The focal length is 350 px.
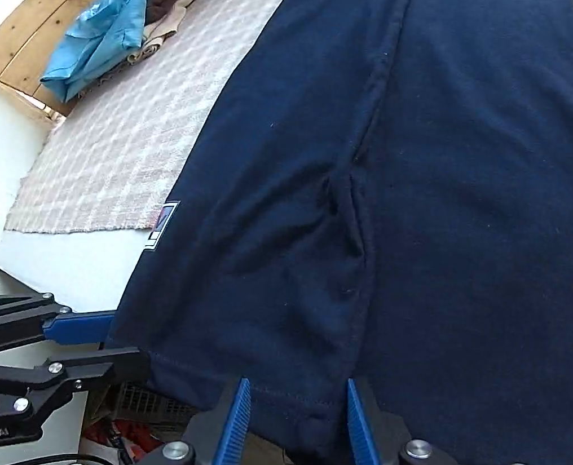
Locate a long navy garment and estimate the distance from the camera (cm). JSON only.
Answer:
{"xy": [492, 144], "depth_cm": 11.9}

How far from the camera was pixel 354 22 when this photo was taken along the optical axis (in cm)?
20.2

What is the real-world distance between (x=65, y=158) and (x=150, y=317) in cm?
38.8

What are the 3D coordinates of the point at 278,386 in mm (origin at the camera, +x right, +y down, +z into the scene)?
(-3, 57, 119)

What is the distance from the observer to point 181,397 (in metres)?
0.137

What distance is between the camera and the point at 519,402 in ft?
0.259

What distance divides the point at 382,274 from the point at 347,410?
0.163 feet

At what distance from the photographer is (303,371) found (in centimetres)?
11.7

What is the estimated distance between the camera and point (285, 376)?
120 mm

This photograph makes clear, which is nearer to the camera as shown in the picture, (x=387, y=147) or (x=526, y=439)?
(x=526, y=439)

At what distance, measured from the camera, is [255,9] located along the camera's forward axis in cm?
32.0

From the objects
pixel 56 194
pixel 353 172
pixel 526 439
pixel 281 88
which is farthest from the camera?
pixel 56 194

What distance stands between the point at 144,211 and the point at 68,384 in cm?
13.1

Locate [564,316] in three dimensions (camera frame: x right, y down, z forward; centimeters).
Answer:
(8.9, 2.2, 8.2)

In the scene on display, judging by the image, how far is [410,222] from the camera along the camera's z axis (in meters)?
0.125

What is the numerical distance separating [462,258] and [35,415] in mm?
177

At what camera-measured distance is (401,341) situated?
108 mm

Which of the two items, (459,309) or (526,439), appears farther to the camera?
(459,309)
